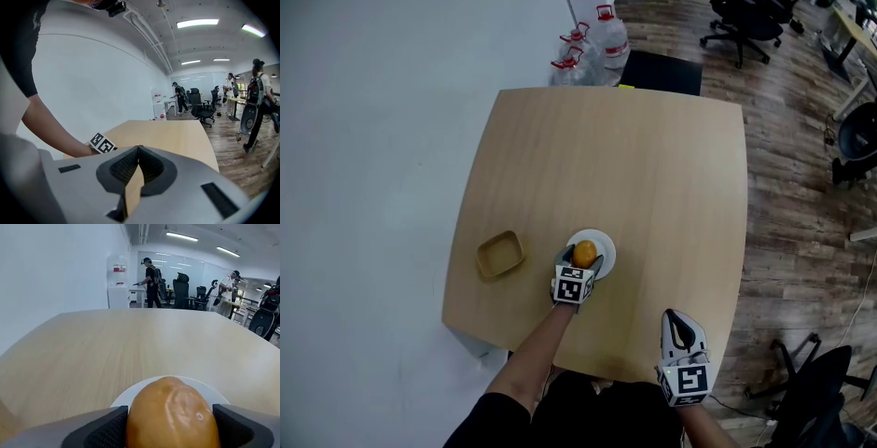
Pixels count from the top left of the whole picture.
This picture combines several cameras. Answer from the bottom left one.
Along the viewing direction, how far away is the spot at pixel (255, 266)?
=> ~265.6 cm
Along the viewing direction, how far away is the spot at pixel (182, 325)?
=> ~37.9 cm
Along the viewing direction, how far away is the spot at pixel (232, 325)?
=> ~40.4 cm
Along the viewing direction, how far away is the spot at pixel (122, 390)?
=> ~14.6 cm
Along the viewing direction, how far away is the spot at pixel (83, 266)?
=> ~86.0 cm
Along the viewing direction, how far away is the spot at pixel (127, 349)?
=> ~24.5 cm
